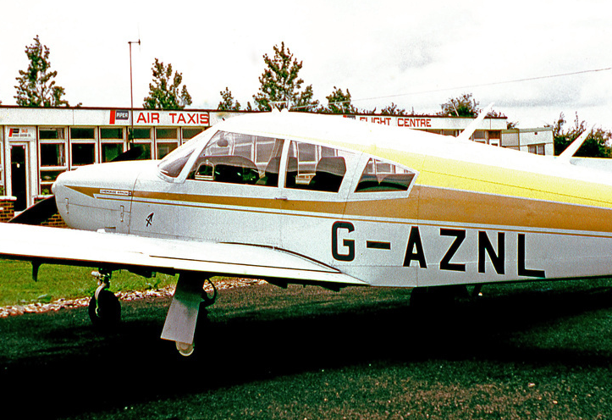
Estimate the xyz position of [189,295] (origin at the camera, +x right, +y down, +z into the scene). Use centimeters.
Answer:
(-108, 80, 585)

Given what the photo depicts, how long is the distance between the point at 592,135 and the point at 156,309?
48.3 metres

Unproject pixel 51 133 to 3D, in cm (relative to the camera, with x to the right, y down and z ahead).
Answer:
(-1044, -315, 2642)

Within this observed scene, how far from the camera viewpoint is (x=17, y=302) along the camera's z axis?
9.39m

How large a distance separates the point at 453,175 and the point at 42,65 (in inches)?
2077

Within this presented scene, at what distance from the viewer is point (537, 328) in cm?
700

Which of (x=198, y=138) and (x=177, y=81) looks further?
(x=177, y=81)

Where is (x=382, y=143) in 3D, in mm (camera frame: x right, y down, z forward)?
(758, -655, 6094)

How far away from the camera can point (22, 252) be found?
511cm

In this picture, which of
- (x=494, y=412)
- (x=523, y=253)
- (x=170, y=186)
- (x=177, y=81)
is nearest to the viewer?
(x=494, y=412)

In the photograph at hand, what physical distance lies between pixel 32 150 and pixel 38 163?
602 mm

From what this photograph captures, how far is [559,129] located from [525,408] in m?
54.1

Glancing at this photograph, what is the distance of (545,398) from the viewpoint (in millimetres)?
4677

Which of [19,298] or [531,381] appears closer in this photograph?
[531,381]

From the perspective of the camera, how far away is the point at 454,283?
5751 millimetres

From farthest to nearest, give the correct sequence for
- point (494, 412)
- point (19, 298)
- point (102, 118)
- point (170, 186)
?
point (102, 118)
point (19, 298)
point (170, 186)
point (494, 412)

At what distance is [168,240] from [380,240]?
2251 millimetres

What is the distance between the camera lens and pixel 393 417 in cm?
441

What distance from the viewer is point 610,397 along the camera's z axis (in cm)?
461

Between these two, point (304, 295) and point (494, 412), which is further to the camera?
point (304, 295)

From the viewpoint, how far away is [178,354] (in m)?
6.23

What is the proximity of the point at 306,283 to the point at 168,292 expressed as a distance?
5.06 meters

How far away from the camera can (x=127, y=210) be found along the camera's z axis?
23.4 ft
